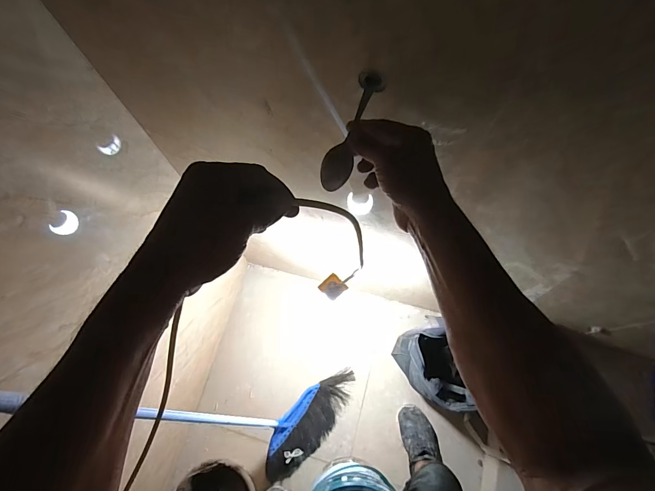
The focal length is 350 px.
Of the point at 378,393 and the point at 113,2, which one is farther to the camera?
the point at 378,393

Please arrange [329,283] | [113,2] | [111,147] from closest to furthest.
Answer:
[113,2], [111,147], [329,283]

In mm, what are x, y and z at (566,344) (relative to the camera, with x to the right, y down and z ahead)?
(204, 84, 304)

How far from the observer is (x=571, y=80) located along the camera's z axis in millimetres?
361

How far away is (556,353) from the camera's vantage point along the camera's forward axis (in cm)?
30.6

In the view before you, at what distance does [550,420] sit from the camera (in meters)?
0.285

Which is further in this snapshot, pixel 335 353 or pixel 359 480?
pixel 335 353

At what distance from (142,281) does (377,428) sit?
1172mm

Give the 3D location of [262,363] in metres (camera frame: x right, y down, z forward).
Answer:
(-0.237, 0.431, 1.286)

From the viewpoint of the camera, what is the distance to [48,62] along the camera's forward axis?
461 millimetres

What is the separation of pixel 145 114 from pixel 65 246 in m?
0.261

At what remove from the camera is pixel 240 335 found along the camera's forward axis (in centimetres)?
130.0

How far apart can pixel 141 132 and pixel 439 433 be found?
122.9 centimetres

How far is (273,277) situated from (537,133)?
1.058 m

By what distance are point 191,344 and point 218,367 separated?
239mm

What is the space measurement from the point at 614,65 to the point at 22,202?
0.705 meters

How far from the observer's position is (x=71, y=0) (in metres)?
0.439

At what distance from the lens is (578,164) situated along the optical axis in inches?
17.31

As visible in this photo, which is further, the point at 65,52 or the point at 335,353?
the point at 335,353

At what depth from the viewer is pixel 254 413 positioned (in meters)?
1.237

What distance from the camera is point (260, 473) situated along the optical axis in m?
1.157

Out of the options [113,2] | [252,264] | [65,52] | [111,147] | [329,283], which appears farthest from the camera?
[252,264]

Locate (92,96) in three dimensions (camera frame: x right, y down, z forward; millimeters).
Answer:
(-360, -228, 537)
